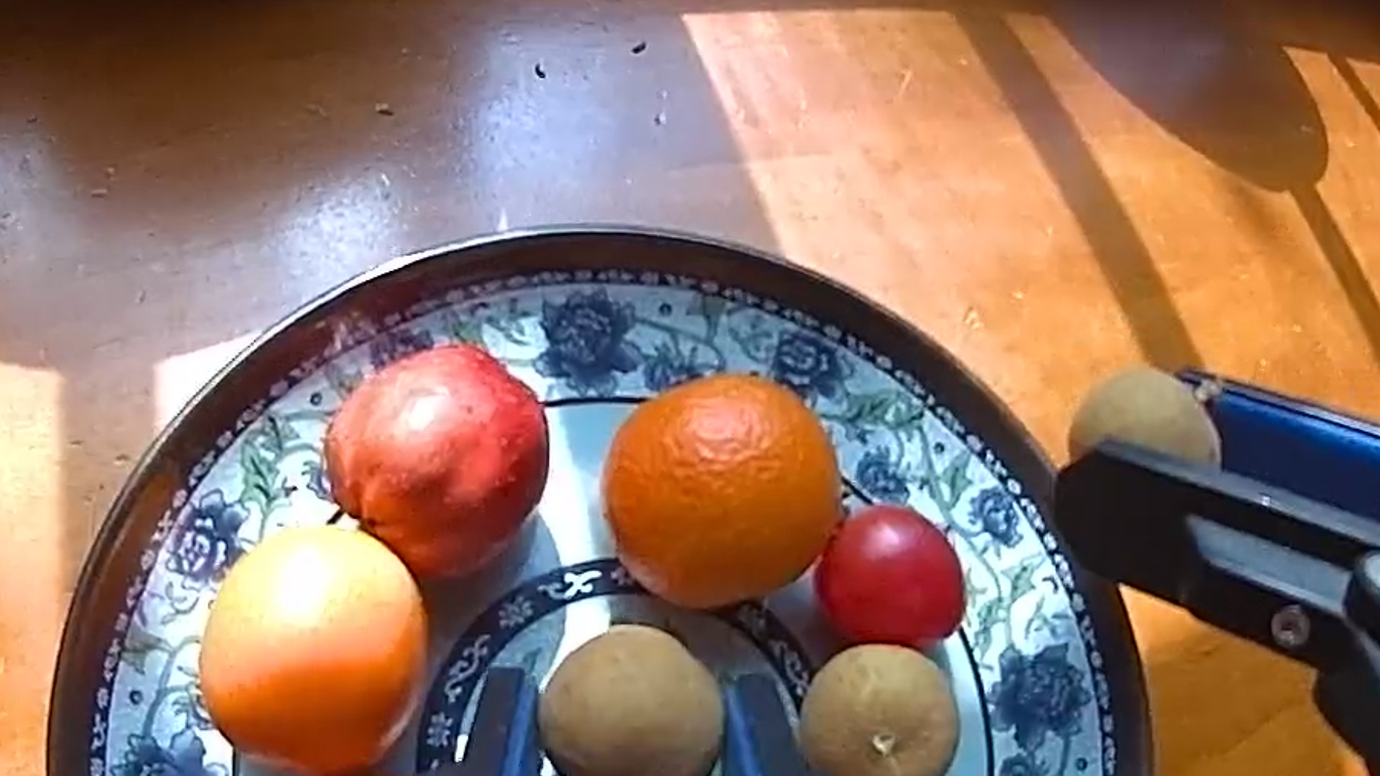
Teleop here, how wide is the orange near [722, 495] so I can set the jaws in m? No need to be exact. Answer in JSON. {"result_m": 0.03}
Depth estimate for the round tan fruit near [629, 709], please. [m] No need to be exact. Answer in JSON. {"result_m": 0.11}
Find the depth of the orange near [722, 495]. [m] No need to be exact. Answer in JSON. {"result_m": 0.13}
